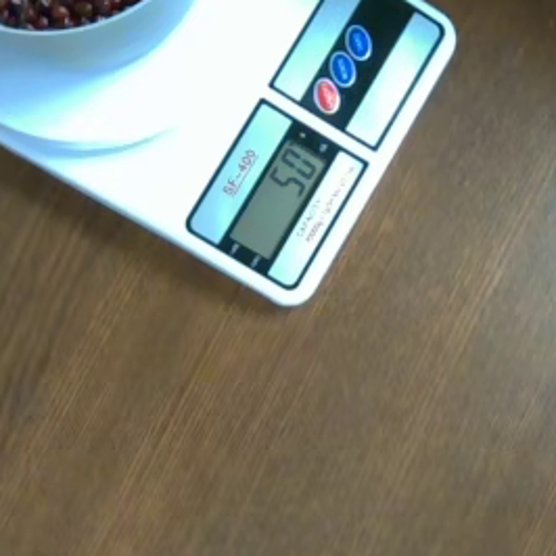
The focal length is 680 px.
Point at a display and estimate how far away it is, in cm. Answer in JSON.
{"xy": [285, 189], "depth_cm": 29.8}
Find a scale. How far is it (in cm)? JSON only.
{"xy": [228, 139], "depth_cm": 29.6}
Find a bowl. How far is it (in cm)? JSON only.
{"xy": [103, 44], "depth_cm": 25.0}
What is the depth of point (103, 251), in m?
0.314
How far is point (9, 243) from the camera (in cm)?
31.4
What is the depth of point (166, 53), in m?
0.282
